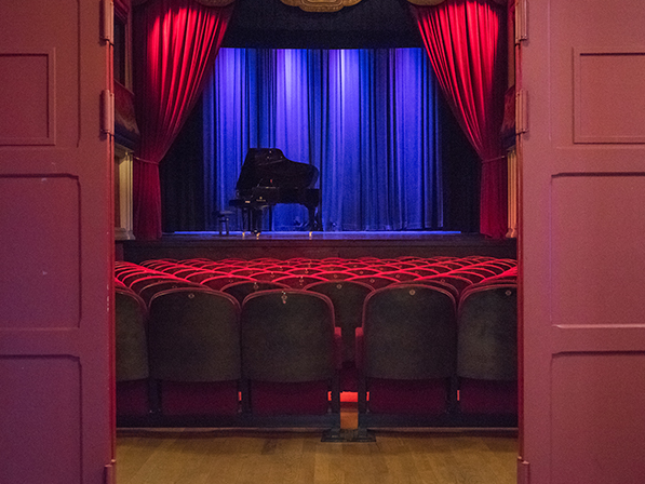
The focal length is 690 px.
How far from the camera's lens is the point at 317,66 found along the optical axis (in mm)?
12474

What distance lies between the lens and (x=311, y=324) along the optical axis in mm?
2968

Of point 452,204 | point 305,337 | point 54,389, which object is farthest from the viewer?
point 452,204

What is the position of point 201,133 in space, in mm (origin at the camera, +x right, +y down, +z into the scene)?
(-2106, -1890, 11980)

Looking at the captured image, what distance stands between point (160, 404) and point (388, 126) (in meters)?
9.96

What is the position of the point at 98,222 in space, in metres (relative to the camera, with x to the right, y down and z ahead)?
(-0.65, -0.06, 2.01)

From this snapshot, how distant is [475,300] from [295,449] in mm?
1014

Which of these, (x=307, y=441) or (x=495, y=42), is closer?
(x=307, y=441)

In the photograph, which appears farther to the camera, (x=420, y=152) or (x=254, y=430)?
(x=420, y=152)

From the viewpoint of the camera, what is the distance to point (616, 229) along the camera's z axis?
2.04m

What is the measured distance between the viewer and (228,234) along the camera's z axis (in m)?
10.2

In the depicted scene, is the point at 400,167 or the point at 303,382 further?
the point at 400,167

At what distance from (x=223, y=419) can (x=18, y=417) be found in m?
1.21

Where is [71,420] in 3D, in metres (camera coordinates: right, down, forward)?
(-0.74, 0.53, 2.03)

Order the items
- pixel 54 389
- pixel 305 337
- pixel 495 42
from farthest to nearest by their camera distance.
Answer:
pixel 495 42 > pixel 305 337 > pixel 54 389

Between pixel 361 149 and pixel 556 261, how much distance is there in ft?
35.3

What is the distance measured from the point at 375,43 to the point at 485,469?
32.3 feet

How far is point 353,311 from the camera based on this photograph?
352cm

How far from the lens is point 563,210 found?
2.04 metres

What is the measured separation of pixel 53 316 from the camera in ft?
6.64

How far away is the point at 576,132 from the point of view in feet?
6.61

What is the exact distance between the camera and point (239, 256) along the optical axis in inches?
304

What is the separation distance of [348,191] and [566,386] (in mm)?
10882
